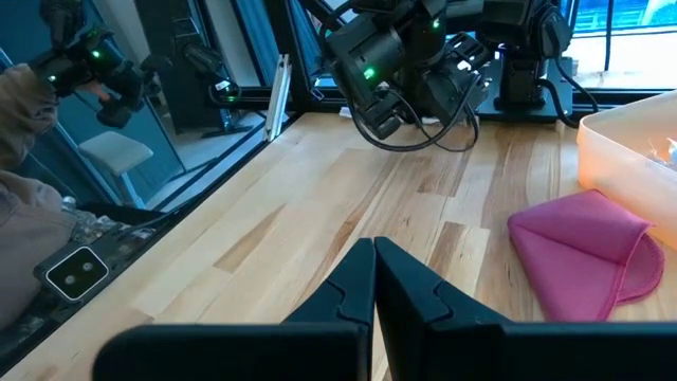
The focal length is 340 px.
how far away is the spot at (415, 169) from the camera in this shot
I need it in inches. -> 17.0 in
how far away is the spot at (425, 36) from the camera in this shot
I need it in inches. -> 13.2 in
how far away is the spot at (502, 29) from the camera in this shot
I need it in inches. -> 15.8 in
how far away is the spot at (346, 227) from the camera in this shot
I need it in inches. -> 14.6 in
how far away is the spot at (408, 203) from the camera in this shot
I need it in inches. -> 15.0 in
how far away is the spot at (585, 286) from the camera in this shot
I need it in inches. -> 10.0 in
